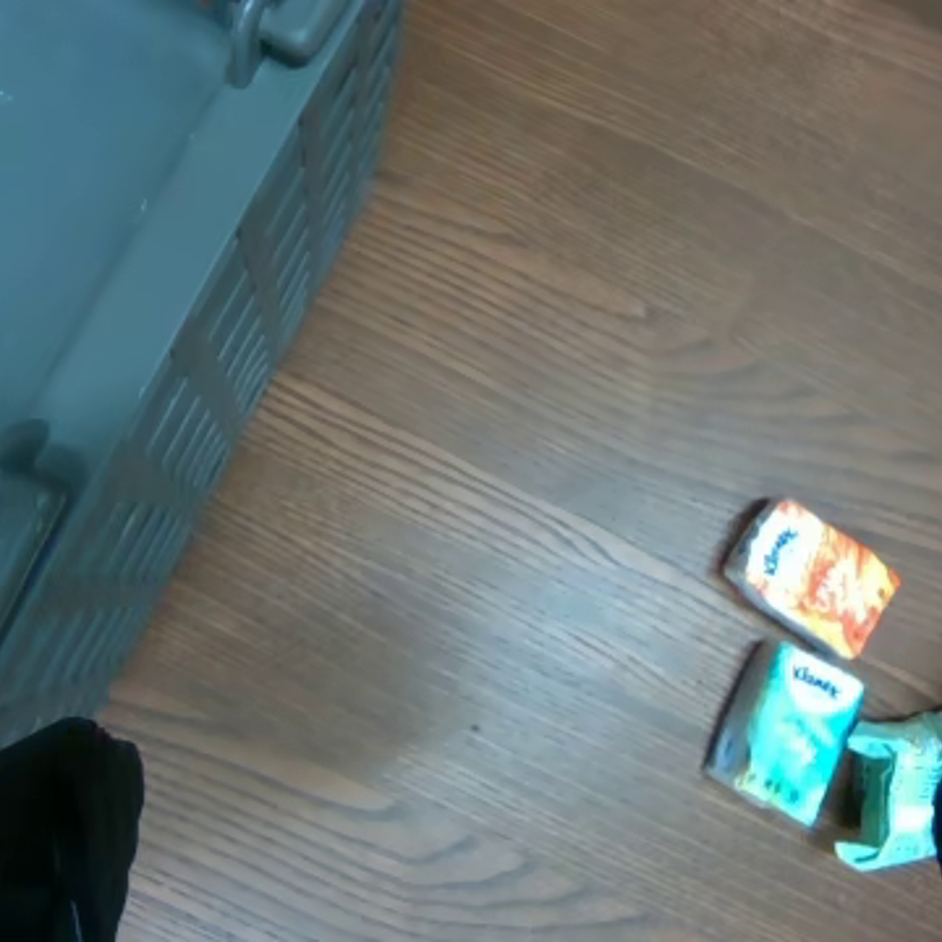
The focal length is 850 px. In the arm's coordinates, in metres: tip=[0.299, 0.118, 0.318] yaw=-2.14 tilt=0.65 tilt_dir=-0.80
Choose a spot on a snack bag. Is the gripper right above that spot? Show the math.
Snack bag: pixel (817, 579)
Going straight down, the gripper lands at: (411, 660)
Offset right in the image ≈ 0.197 m
Offset up in the image ≈ 0.042 m
Image right, in the arm's axes = (cos(yaw), sin(yaw)) = (cos(-2.14), sin(-2.14)) = (-0.539, -0.842)
Image up, in the arm's axes = (-sin(yaw), cos(yaw)) = (0.842, -0.539)
Move = offset right · image right + offset up · image up = 0.197 · (-0.539, -0.842) + 0.042 · (0.842, -0.539) = (-0.071, -0.189) m
Target = tip + move = (0.299, 0.118) + (-0.071, -0.189) = (0.228, -0.071) m
Length of the move = √((-0.071)² + (-0.189)²) = 0.202 m
Lined up (within 0.02 m)? 0.202 ≥ 0.02, so no
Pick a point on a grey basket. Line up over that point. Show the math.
Grey basket: pixel (32, 187)
Going straight down, the gripper lands at: (411, 660)
Offset right in the image ≈ -0.185 m
Offset up in the image ≈ 0.215 m
Image right, in the arm's axes = (cos(yaw), sin(yaw)) = (cos(-2.14), sin(-2.14)) = (-0.539, -0.842)
Image up, in the arm's axes = (-sin(yaw), cos(yaw)) = (0.842, -0.539)
Move = offset right · image right + offset up · image up = -0.185 · (-0.539, -0.842) + 0.215 · (0.842, -0.539) = (0.281, 0.040) m
Target = tip + move = (0.299, 0.118) + (0.281, 0.040) = (0.580, 0.158) m
Length of the move = √(0.281² + 0.040²) = 0.284 m
Lined up before the move (within 0.02 m)? 0.284 ≥ 0.02, so no
